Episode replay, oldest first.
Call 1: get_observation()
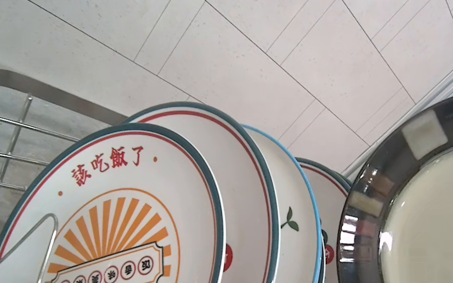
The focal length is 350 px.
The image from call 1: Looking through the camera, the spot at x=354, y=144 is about 80.1 cm away.
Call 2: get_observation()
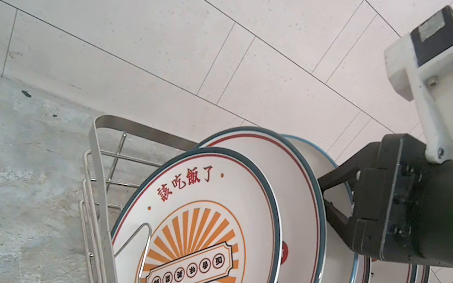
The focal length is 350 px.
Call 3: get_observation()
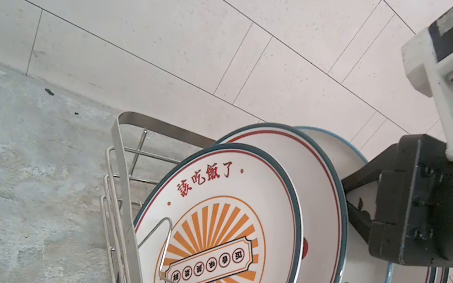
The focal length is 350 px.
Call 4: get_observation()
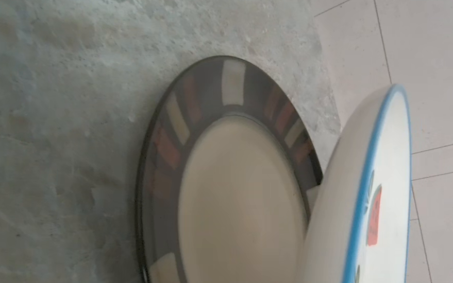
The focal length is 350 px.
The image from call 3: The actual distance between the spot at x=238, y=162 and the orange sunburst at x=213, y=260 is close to 7.9 cm.
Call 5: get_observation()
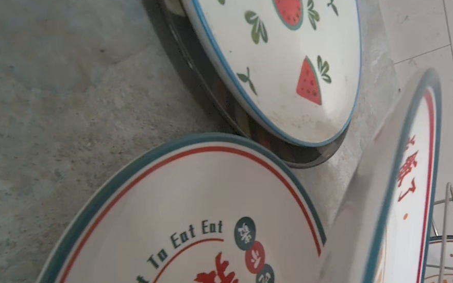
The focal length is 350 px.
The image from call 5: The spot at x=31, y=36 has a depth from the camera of 15.6 cm.
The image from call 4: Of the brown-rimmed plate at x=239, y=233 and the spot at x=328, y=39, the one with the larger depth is the spot at x=328, y=39.
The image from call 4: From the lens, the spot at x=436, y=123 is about 45.2 cm away.
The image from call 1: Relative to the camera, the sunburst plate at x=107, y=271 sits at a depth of 22.4 cm.
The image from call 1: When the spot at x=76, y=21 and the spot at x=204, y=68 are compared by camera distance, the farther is the spot at x=204, y=68.
